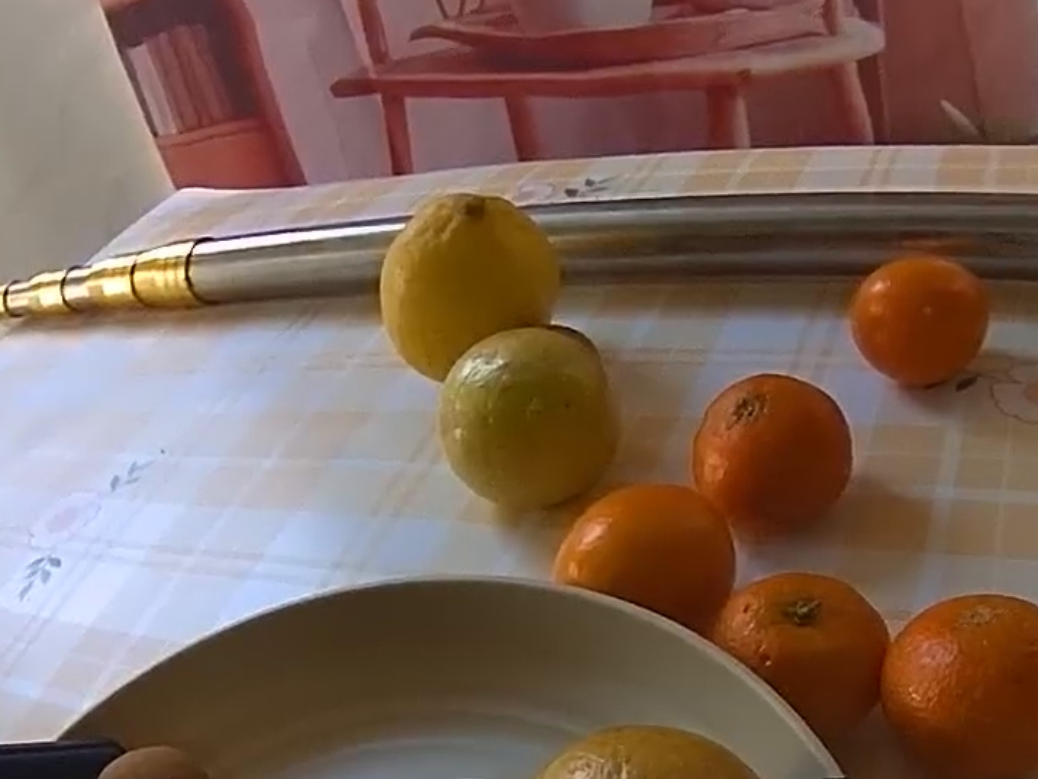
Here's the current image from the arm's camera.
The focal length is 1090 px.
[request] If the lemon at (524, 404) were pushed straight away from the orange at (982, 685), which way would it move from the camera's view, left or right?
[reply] left
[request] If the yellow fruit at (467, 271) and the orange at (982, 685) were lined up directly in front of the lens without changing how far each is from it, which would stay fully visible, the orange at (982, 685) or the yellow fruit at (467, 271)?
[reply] the orange
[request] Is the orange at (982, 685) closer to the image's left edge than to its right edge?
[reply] no
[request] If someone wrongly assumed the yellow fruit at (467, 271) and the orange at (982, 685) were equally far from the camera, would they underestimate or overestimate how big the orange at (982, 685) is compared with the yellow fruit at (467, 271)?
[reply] overestimate
